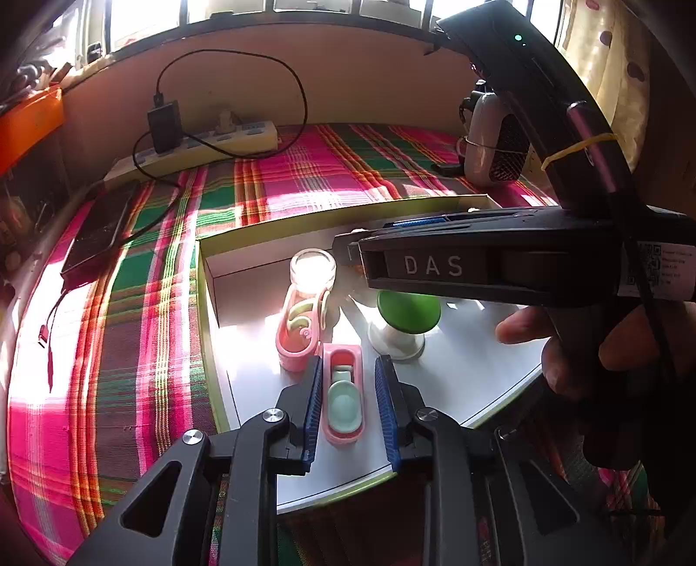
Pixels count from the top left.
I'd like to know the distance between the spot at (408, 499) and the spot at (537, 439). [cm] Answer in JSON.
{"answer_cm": 9.0}

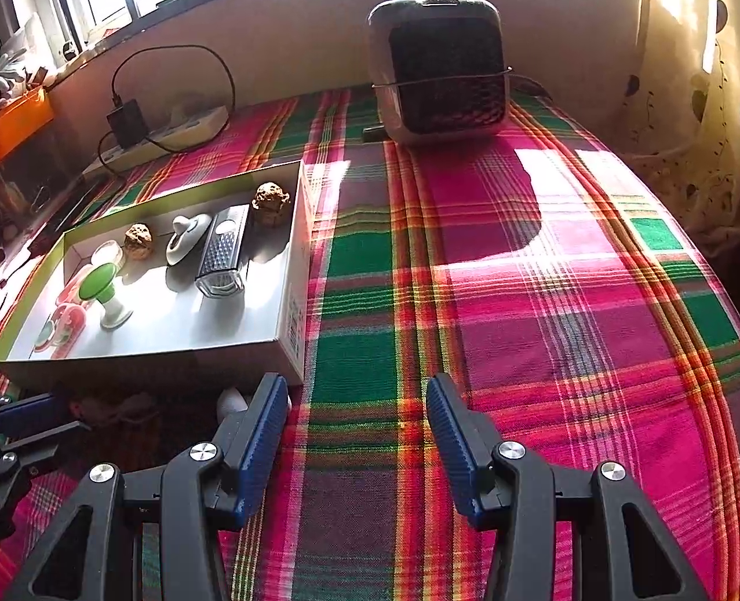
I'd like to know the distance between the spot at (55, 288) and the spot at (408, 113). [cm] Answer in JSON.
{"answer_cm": 34.0}

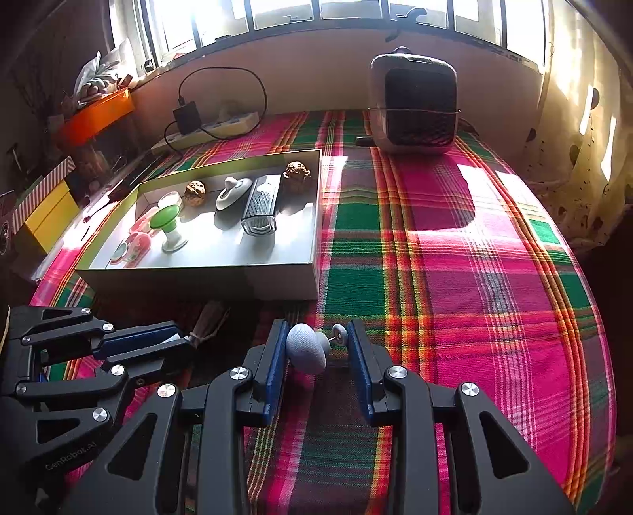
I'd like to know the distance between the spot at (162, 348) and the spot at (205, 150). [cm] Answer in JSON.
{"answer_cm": 38.0}

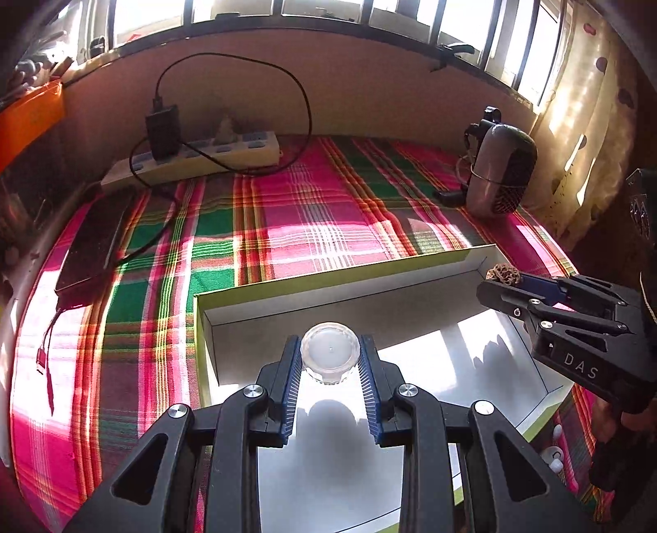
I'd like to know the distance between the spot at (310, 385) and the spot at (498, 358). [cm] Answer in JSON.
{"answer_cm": 14.7}

